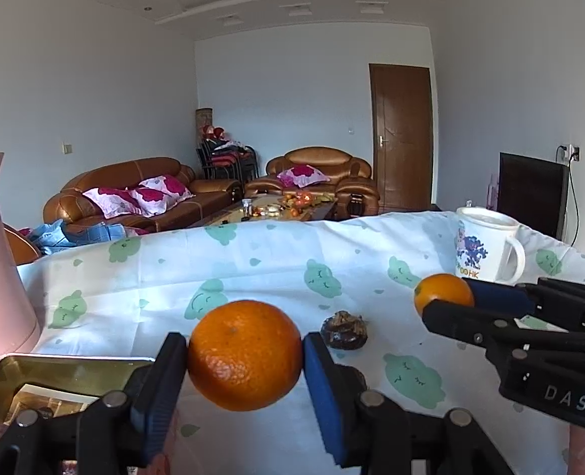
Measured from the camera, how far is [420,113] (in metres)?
3.869

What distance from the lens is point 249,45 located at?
3971 mm

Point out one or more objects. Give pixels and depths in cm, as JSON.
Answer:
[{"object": "big orange tangerine", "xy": [245, 355], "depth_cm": 10.1}, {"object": "dark mangosteen", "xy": [344, 329], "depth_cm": 25.9}, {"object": "cloud-print tablecloth", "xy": [253, 251], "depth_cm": 39.7}, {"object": "open gold tin", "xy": [1, 366], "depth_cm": 14.2}]

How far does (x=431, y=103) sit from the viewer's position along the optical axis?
377.9 cm

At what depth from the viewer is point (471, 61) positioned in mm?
2496

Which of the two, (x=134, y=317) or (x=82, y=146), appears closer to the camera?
(x=134, y=317)

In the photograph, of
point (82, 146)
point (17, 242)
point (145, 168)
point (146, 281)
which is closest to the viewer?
point (146, 281)

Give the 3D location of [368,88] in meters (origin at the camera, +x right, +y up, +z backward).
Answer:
(1.135, 2.089, -3.896)

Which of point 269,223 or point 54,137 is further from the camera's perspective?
point 54,137

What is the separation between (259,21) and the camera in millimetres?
3596

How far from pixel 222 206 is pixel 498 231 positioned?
3032mm

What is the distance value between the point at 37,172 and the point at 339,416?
9.451 feet

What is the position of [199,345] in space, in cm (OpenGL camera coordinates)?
(-3.4, -4.0, -10.5)

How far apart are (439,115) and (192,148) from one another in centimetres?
362.3

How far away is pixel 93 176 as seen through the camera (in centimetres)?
233.0

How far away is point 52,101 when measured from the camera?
6.352 feet

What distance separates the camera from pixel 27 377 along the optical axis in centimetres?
16.4

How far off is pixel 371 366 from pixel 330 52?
14.941 feet
